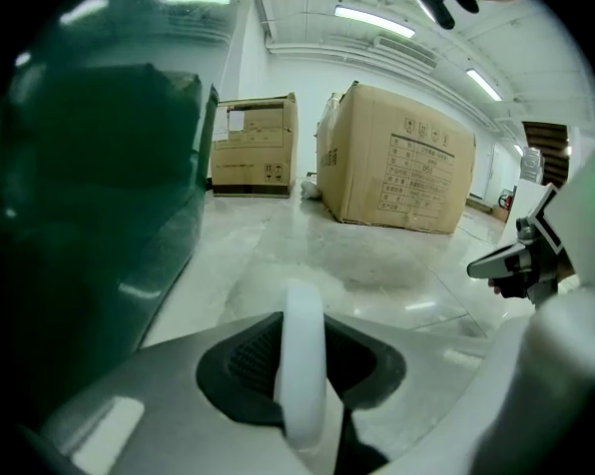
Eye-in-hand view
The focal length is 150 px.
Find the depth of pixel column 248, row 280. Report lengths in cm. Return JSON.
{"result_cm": 22.7}
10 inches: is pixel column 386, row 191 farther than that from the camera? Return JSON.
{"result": true}
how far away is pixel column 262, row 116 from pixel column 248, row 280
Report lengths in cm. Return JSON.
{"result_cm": 75.5}
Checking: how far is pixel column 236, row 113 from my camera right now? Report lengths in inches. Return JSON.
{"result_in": 23.1}
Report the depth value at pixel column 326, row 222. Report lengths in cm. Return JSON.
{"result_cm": 49.0}
